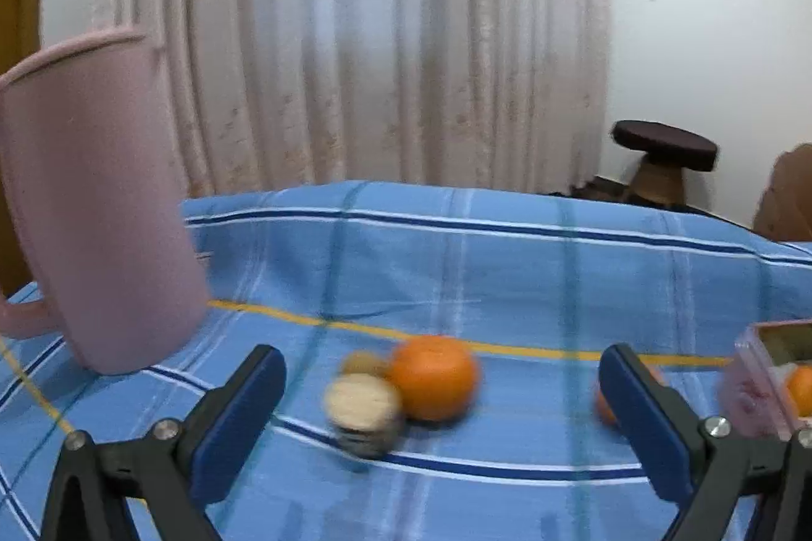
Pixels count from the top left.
If a strip of tape covers one side edge of the picture far enough to hide the pink jug but not the orange at pixel x=433, y=373, which edge is it on: left or right? -> left
Turn the image upside down: which of the orange at pixel x=433, y=373 or the pink jug would now appear higher? -> the orange
In this frame rotated by 180 degrees, is the orange at pixel x=433, y=373 to the right or left of the pink jug? -> left
Were the photo printed and hung upside down on a wall, which of the pink jug or the orange at pixel x=433, y=373 would be seen nearer the ceiling? -> the orange
